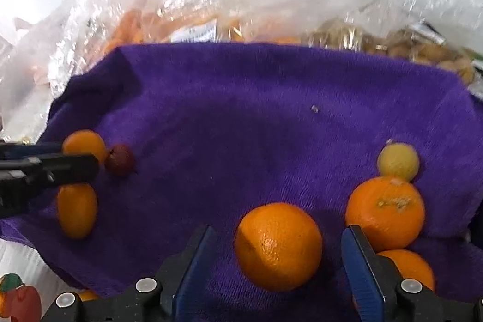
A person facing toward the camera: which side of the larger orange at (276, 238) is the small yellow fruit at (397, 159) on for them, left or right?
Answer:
left
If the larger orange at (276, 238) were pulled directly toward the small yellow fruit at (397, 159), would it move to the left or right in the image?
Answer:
right
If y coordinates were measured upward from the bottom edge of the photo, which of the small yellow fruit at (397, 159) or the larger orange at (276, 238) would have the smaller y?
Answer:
the larger orange
